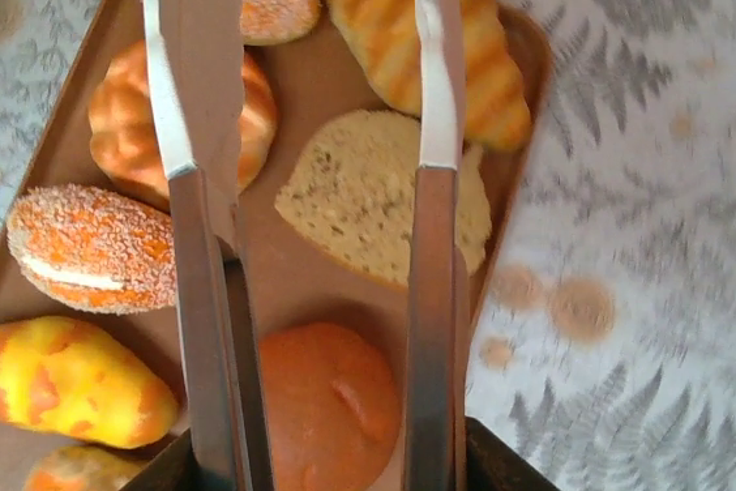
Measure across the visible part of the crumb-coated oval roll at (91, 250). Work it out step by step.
Physical span ≈ 6.2 cm
Opposite edges: (91, 187), (91, 311)
Span in pixels = 311 - 187 = 124 px
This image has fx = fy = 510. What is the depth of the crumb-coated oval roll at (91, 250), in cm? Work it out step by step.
Depth = focal length × physical span / span in pixels = 510 × 6.2 / 124 = 25.5 cm
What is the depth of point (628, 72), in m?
0.312
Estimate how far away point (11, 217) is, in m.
0.259
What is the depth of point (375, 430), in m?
0.242
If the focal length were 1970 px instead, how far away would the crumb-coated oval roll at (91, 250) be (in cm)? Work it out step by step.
Depth = focal length × physical span / span in pixels = 1970 × 6.2 / 124 = 98.5 cm
